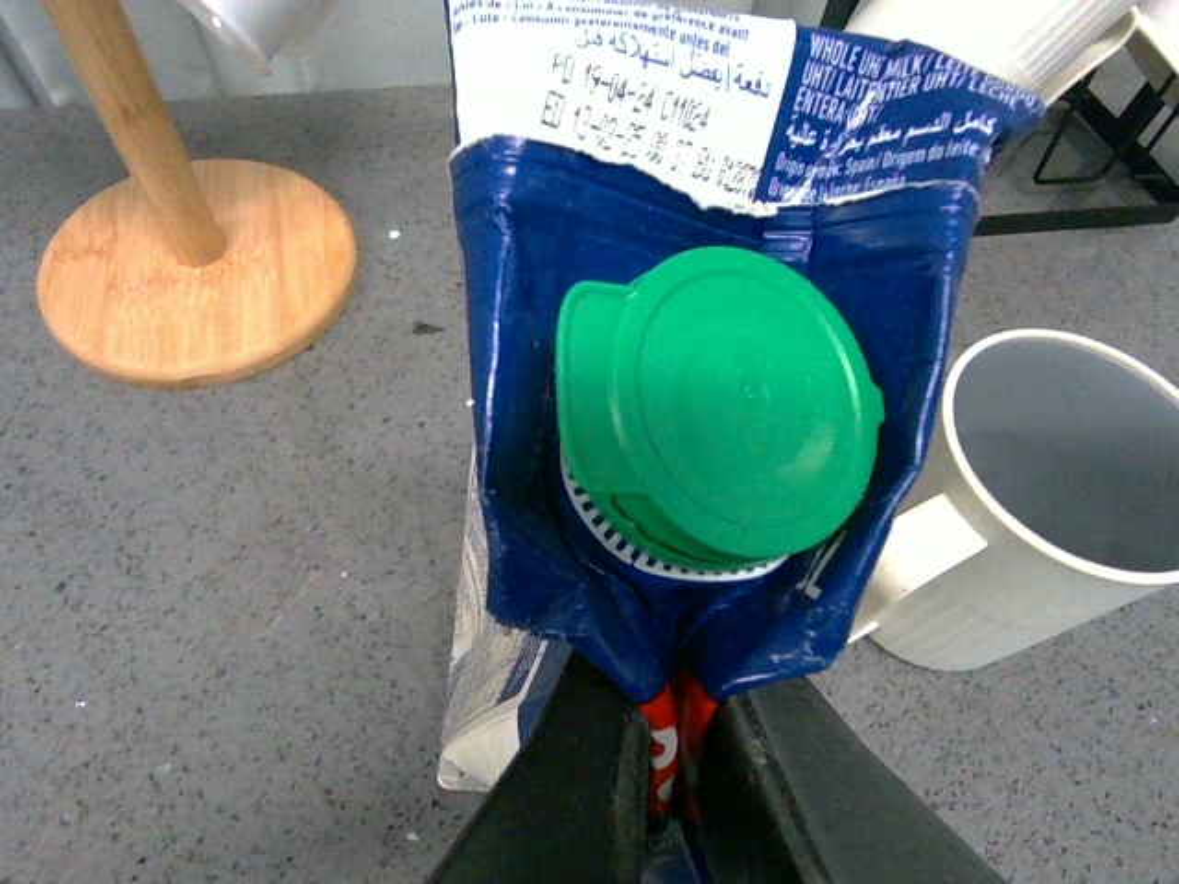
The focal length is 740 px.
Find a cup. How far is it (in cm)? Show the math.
Location: (1050, 437)
Opposite edges: (992, 662), (1113, 349)
Span in pixels = √((1113 − 992)² + (662 − 349)²) = 336 px
Physical span ≈ 10.3 cm
Distance from the camera = focal length × physical span / span in pixels = 740 × 10.3 / 336 = 22.7 cm
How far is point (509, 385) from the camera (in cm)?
6.6
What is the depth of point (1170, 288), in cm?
39.0
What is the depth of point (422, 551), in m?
0.26
